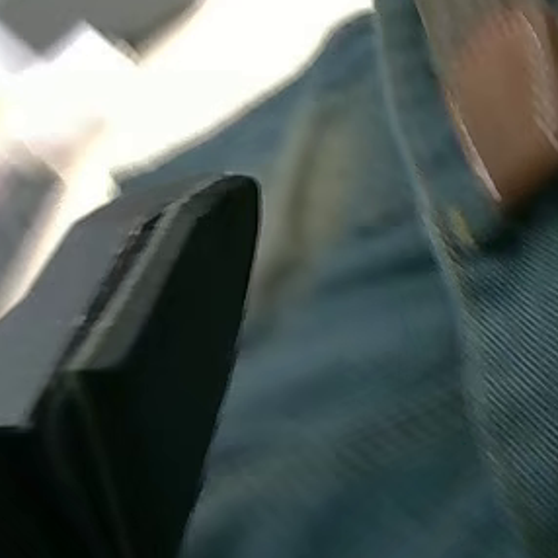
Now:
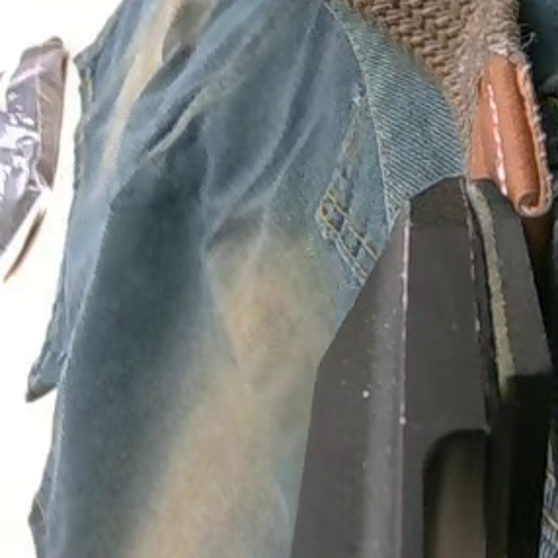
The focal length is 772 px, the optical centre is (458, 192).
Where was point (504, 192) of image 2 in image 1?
moved
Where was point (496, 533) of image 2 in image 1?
on the gripper
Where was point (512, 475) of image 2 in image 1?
on the gripper
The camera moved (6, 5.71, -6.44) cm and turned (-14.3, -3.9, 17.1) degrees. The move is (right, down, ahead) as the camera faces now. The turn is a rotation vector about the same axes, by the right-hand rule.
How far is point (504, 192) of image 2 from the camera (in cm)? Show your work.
Match in image 1: it moved, so can't triangulate
Depth ≈ 8.3 cm
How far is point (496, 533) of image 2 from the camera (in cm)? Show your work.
Match in image 1: it moves with the camera, so can't triangulate
Depth ≈ 6.5 cm
